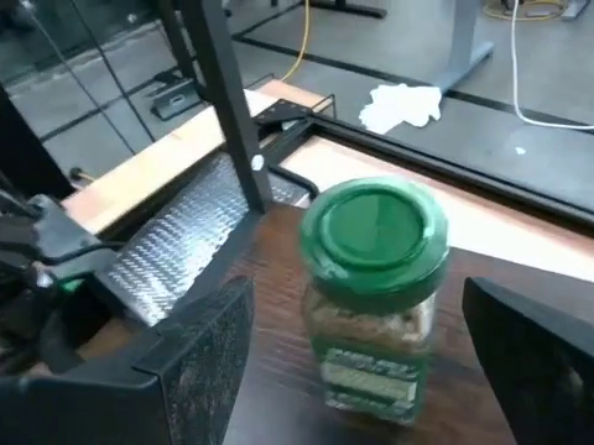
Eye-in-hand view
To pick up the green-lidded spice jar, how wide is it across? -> Around 41 mm.
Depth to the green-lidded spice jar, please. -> Around 107 mm.
